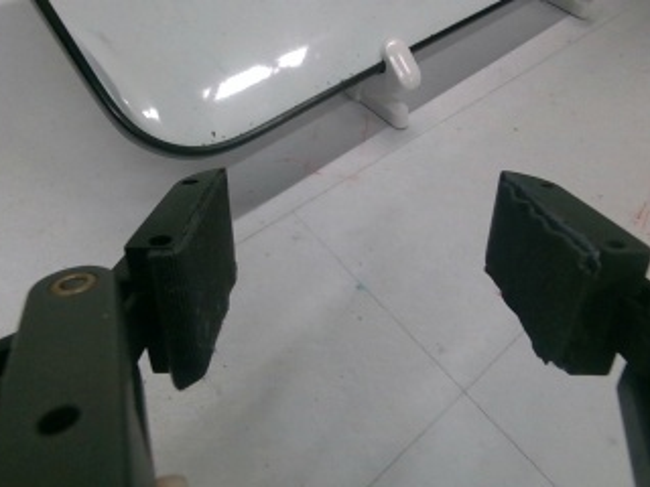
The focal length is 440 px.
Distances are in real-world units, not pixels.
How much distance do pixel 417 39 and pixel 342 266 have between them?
109mm

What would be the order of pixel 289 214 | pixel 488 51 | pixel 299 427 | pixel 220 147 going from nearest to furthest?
pixel 299 427
pixel 220 147
pixel 289 214
pixel 488 51

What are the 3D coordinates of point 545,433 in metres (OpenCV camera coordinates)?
(0.069, 0.060, 0.136)

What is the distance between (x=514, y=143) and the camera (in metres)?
0.209

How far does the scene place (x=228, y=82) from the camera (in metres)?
0.155

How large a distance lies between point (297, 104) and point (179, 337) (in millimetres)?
112

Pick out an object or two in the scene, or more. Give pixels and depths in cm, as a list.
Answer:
- white whiteboard (240, 61): 15.7 cm

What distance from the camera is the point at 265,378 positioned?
141mm

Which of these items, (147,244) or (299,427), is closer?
(147,244)

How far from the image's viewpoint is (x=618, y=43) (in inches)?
10.36

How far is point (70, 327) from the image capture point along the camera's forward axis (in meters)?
0.067

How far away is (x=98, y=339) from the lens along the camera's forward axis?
2.54 inches

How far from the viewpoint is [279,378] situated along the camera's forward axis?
5.58 inches

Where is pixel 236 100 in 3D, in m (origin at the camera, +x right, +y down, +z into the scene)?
(-0.031, -0.051, 0.157)

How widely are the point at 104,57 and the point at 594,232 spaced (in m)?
0.142

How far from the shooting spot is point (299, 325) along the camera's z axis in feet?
0.500

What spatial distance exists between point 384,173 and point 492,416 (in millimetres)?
106
